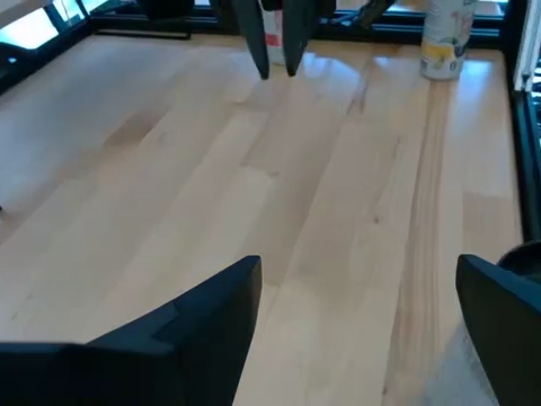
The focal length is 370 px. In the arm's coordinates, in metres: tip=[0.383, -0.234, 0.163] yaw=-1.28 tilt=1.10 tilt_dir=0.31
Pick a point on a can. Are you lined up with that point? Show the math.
Can: at (443, 41)
Going straight down, the gripper lands: below the picture
Offset right in the picture ≈ 0.137 m
Offset up in the picture ≈ 0.395 m
Picture right, in the arm's axes = (cos(yaw), sin(yaw)) = (cos(-1.28), sin(-1.28)) = (0.287, -0.958)
Picture up, in the arm's axes = (-sin(yaw), cos(yaw)) = (0.958, 0.287)
Move = offset right * picture right + offset up * picture up = 0.137 * (0.287, -0.958) + 0.395 * (0.958, 0.287) = (0.418, -0.018) m
Goal = tip + move = (0.383, -0.234) + (0.418, -0.018) = (0.801, -0.252) m
Distance to move = sqrt(0.418^2 + (-0.018)^2) = 0.418 m
Lined up (within 0.02 m)? 0.418 >= 0.02, so no
